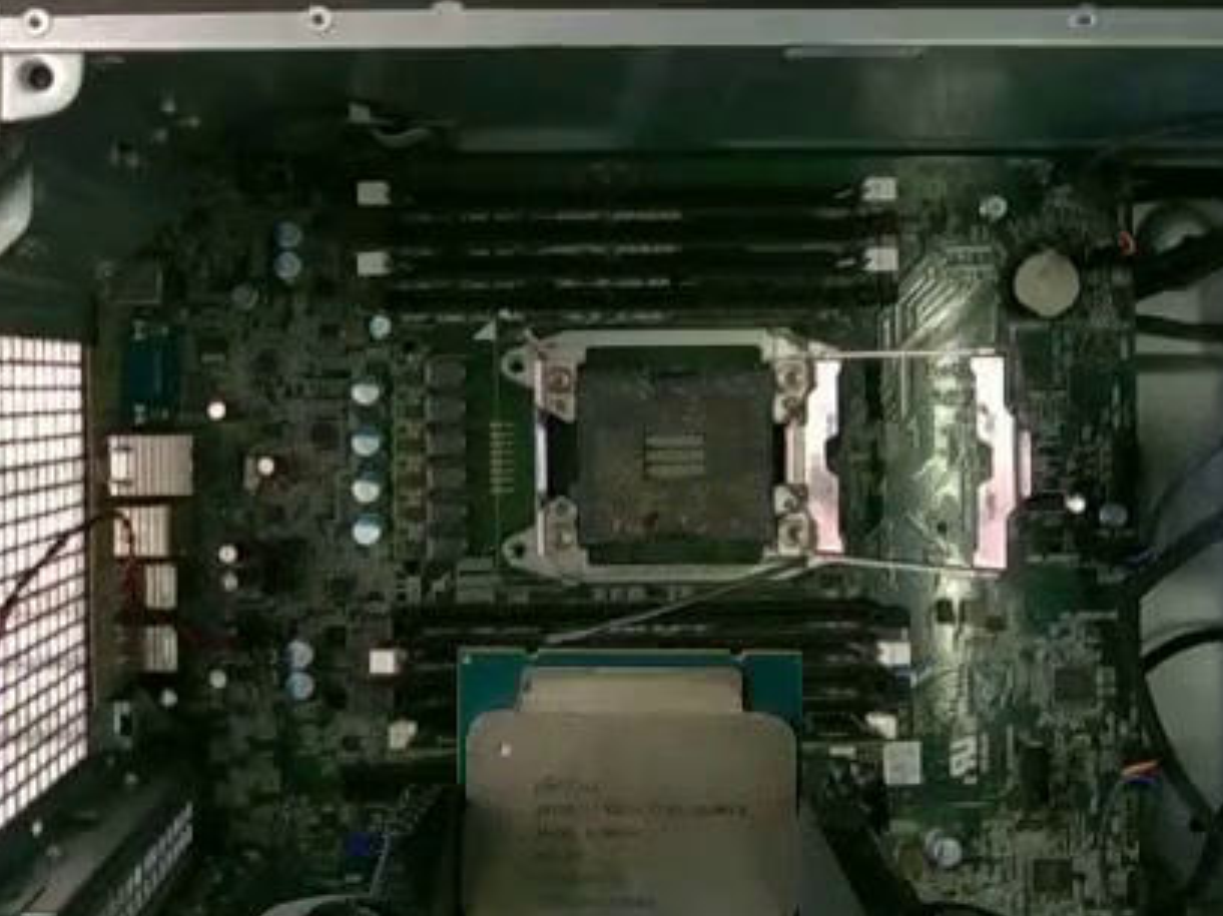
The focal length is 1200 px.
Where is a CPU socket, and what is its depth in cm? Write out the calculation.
Pixel: (686, 439)
Endpoints: (536, 454), (827, 454)
Span in pixels = 827 - 536 = 291 px
Actual span ≈ 8.7 cm
Distance from the camera = focal length × actual span / span in pixels = 1200 × 8.7 / 291 = 35.9 cm
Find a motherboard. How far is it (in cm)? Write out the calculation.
Pixel: (452, 403)
Endpoints: (118, 542), (1125, 558)
Span in pixels = √((1125 - 118)² + (558 - 542)²) = 1007 px
Actual span ≈ 29.6 cm
Distance from the camera = focal length × actual span / span in pixels = 1200 × 29.6 / 1007 = 35.3 cm
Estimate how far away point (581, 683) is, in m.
0.160
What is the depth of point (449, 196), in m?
0.359
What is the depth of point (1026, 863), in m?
0.362
